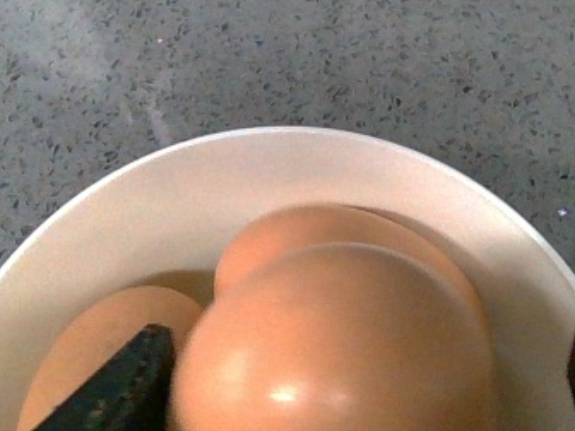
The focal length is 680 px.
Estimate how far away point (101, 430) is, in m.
0.07
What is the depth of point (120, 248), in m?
0.14
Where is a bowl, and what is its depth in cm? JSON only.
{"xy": [158, 221], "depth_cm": 13.7}
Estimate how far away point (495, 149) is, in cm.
18.1
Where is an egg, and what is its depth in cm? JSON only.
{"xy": [332, 409], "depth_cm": 8.1}
